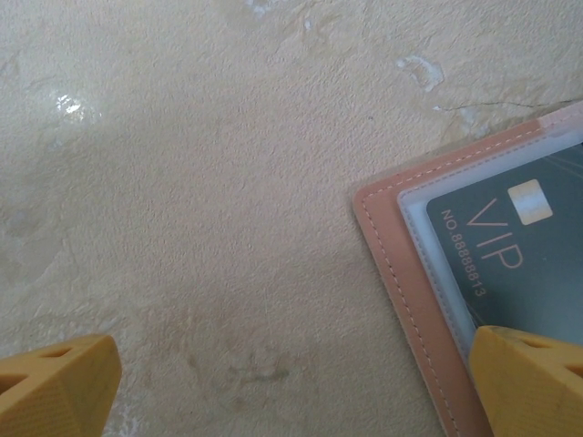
sideways move to the pink wallet at x=446, y=375 = 2in to the right.
the black card at x=508, y=229 left-right relation to gripper = Right.
offset from gripper axis to the salmon-pink leather card holder at x=466, y=225 = 2in to the right, 1in up.
the black card at x=508, y=229 vertical alignment error from the tool axis, hand camera = 1in up.
